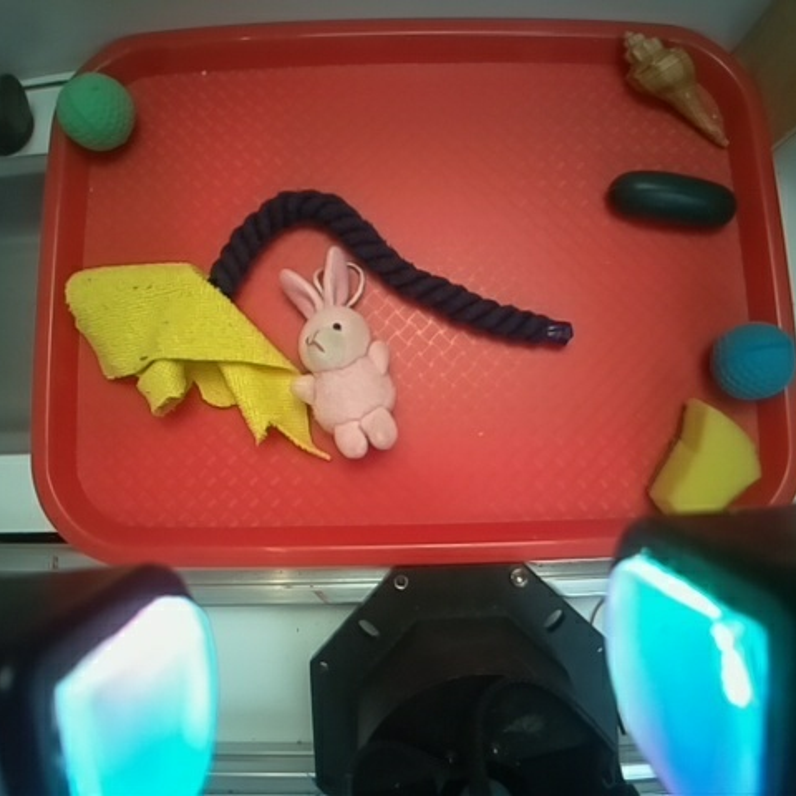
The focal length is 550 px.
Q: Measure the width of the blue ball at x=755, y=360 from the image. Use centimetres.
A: 4.1 cm
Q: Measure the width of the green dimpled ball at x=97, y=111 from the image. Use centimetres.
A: 4.5 cm
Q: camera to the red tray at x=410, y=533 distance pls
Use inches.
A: 11.5 in
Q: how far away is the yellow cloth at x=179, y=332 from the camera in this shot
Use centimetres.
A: 27.6 cm
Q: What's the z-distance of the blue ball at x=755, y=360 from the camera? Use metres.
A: 0.275 m
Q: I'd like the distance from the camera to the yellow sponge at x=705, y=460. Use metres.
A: 0.276 m
